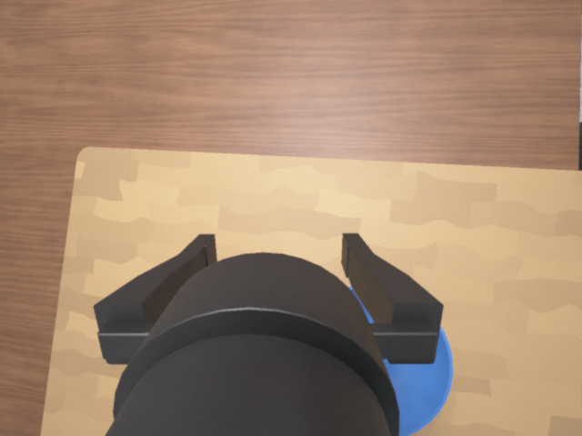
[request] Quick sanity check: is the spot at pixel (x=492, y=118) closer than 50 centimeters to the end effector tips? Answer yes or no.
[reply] yes
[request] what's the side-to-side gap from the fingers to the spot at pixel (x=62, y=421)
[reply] left 27.7 centimeters
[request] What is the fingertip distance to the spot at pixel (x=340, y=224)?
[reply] ~17.7 centimeters
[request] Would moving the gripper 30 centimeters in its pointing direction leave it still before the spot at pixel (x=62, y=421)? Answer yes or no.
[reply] no
